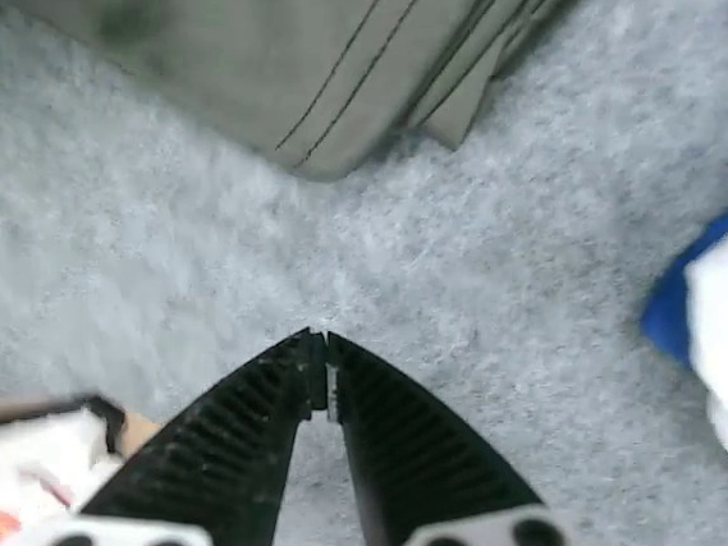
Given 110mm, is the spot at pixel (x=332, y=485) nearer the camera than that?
no

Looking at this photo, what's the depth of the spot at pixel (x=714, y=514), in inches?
9.1in

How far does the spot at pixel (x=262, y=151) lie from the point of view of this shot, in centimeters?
16.9cm

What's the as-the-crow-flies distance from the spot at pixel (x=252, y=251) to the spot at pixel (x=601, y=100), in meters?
0.110m

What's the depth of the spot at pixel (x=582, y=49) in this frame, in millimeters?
149mm

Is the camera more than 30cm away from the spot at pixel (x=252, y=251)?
no

